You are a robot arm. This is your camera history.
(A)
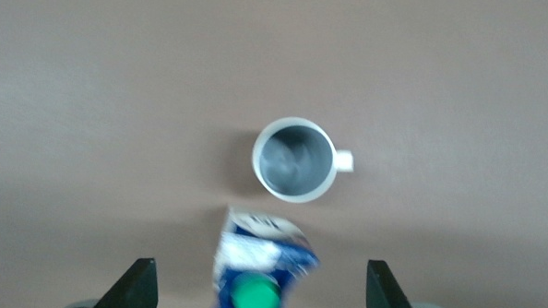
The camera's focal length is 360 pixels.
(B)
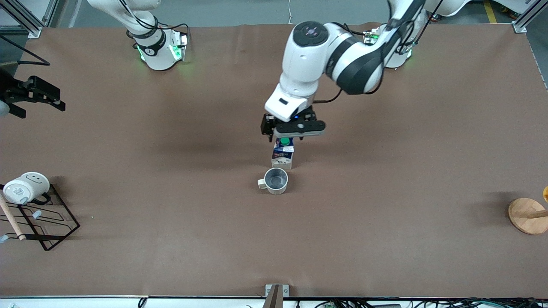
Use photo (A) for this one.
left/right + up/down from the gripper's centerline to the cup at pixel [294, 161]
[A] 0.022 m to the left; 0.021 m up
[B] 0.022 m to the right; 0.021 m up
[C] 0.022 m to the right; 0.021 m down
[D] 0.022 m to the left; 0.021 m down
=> [B] 0.022 m to the right; 0.021 m up
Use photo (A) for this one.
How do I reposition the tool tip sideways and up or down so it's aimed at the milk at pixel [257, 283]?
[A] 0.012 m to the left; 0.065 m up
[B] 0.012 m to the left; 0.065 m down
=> [B] 0.012 m to the left; 0.065 m down
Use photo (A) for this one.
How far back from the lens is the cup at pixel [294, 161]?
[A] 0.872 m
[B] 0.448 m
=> [B] 0.448 m
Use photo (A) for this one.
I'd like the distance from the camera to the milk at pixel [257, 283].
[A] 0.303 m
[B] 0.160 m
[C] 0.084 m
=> [A] 0.303 m
